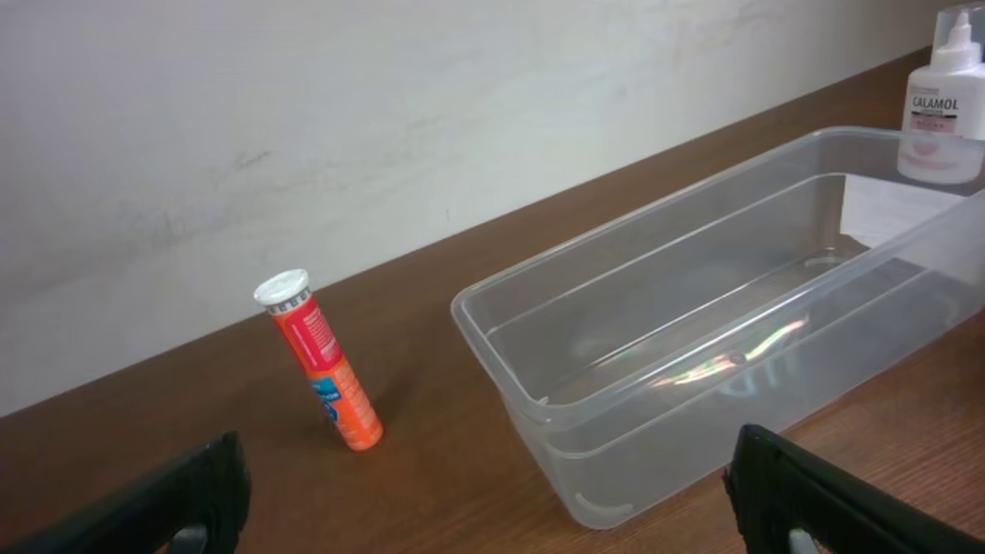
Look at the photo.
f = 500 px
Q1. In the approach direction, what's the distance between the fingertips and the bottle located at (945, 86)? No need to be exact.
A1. 258 mm

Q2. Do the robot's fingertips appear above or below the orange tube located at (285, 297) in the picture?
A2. below

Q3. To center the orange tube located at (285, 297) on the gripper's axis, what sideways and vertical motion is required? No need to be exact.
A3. 121 mm left / 66 mm down

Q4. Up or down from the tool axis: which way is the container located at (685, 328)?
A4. down

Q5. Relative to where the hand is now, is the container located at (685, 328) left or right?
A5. right

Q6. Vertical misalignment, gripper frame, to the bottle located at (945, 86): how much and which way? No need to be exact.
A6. 44 mm up

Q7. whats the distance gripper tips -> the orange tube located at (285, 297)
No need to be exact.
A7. 231 mm

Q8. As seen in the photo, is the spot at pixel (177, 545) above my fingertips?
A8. no

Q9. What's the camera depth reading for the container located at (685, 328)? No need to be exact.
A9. 369 mm

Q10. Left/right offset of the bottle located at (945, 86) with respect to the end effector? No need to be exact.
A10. 281 mm right

